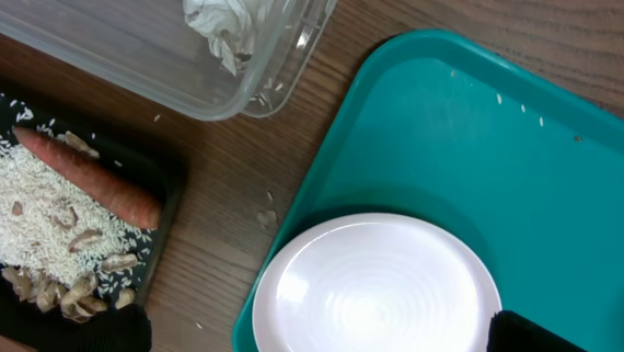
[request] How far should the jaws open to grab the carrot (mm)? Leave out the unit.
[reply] 21
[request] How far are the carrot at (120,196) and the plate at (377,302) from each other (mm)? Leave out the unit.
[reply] 208
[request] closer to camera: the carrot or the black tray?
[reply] carrot
